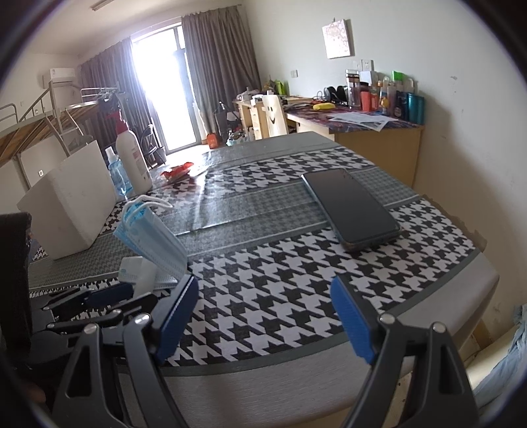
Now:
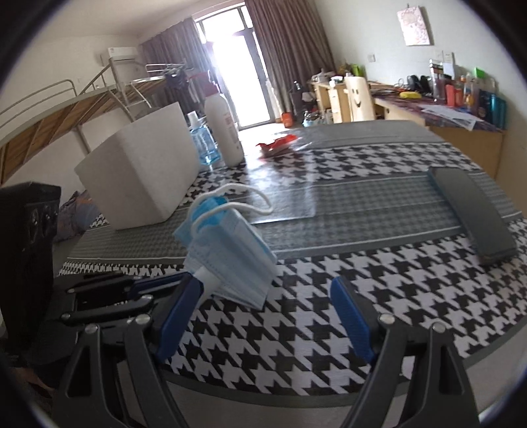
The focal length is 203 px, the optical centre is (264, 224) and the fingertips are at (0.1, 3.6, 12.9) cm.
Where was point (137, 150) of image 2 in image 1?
[64, 189]
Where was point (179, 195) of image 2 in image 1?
[99, 225]
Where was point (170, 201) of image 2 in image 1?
[92, 231]
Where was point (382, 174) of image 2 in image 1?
[259, 187]
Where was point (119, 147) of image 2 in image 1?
[50, 186]
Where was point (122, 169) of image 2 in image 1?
[53, 206]
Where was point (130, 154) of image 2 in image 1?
[59, 192]
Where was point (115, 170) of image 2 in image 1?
[48, 207]
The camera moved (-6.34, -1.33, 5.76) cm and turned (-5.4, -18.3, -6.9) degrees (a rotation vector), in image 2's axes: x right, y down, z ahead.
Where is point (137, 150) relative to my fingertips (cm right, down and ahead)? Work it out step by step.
Same point in image 1: (64, 189)
Lens distortion: too large to triangulate
Depth by eye ≈ 22.7 cm
Right of the camera ≈ -17.7 cm
Down from the camera ≈ -10.2 cm
Offset = (right, down, depth) - fingertips = (-17.7, -10.2, 22.7) - (0.1, 3.6, 12.9) = (-17.8, -13.8, 9.8) cm
If I closed now, would that point be between the fingertips? no
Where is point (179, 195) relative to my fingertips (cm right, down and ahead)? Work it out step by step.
Same point in image 1: (99, 225)
Lens distortion: too large to triangulate
Depth by eye ≈ 32.5 cm
Right of the camera ≈ -14.7 cm
Down from the camera ≈ -5.1 cm
Offset = (right, down, depth) - fingertips = (-14.7, -5.1, 32.5) - (0.1, 3.6, 12.9) = (-14.8, -8.7, 19.6) cm
If I closed now, would that point be between the fingertips? no
